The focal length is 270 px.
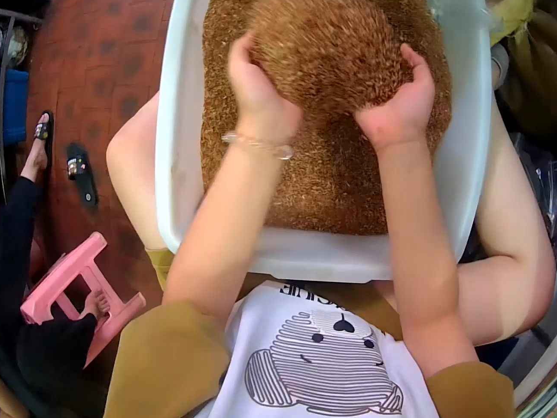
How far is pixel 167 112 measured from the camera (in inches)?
10.22

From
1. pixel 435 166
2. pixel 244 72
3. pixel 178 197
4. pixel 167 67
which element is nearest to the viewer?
pixel 244 72

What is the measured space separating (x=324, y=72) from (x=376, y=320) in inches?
13.56

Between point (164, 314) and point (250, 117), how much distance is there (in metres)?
0.20

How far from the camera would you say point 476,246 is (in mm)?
379

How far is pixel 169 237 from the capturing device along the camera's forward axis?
0.987 ft

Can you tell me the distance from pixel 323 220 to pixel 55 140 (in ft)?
3.32

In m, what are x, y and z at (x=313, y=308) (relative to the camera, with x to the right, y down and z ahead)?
(0.043, 0.123, 0.311)

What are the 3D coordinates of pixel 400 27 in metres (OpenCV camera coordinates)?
(0.164, -0.238, 0.262)

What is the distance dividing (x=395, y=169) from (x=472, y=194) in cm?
14.8

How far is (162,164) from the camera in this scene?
278 millimetres

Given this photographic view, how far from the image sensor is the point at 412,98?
219 millimetres

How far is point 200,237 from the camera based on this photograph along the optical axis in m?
0.25

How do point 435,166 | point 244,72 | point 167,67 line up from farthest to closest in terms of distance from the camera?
point 435,166
point 167,67
point 244,72

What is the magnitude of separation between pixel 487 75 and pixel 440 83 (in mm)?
77

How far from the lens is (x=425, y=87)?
21.2 centimetres

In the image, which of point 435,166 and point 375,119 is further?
point 435,166

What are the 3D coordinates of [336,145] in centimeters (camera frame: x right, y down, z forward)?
(8.2, -8.9, 36.2)

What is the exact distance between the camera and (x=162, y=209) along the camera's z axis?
0.956 feet

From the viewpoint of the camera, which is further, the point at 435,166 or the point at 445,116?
the point at 435,166

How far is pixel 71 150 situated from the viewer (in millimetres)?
729

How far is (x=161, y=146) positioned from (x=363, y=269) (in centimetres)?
27.9
